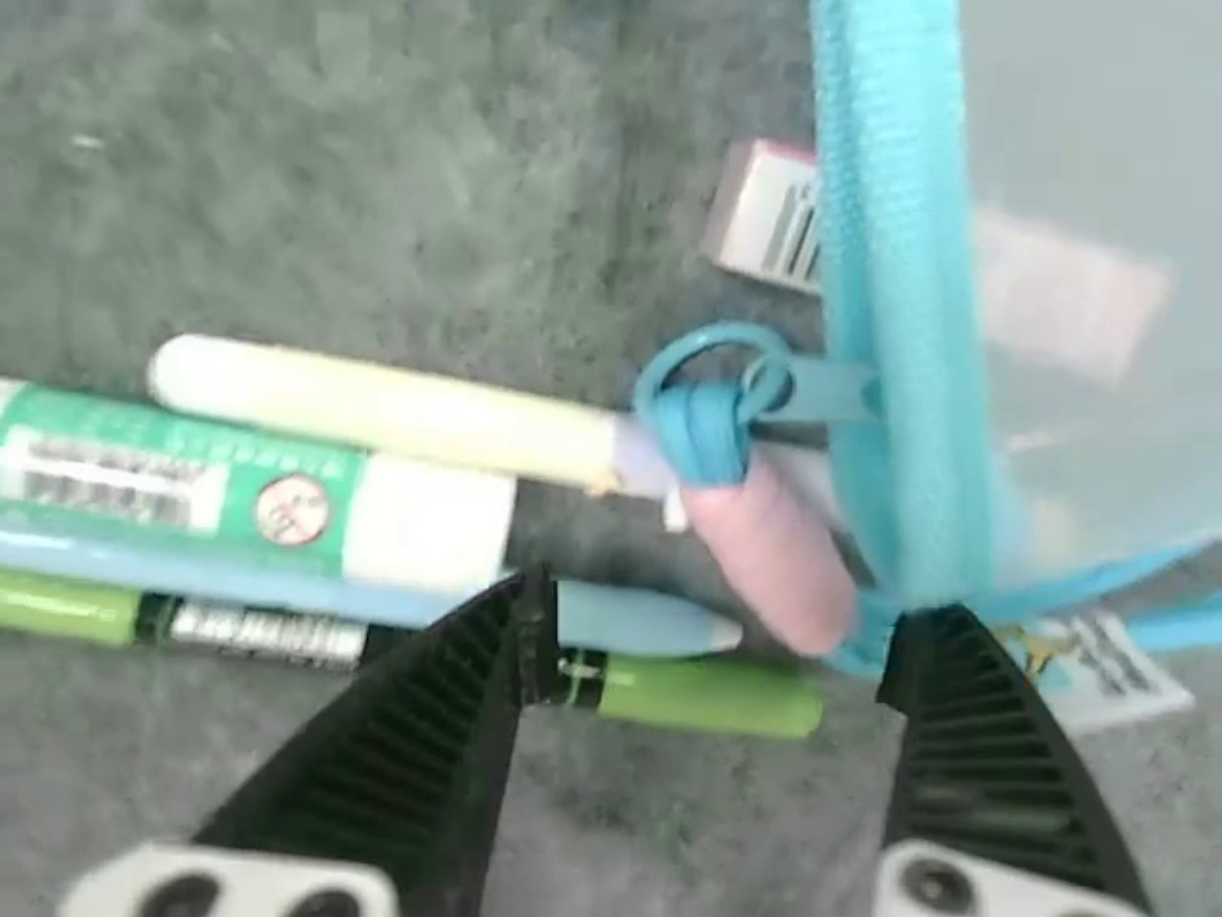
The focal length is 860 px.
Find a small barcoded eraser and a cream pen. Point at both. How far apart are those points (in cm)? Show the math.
Small barcoded eraser: pixel (772, 211), depth ≈ 11.4 cm
Cream pen: pixel (384, 411), depth ≈ 12.1 cm
Offset across the image ≈ 5.9 cm
Depth offset = 12.1 − 11.4 = 0.7 cm
Total distance = √(offset across the image² + depth offset²) = √(5.9² + 0.7²) = 5.9 cm
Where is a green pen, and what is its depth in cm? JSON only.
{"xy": [686, 694], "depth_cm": 15.4}
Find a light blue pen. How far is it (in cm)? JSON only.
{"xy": [629, 619], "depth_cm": 14.8}
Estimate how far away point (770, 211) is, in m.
0.114
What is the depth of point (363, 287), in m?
0.125
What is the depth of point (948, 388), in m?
0.108
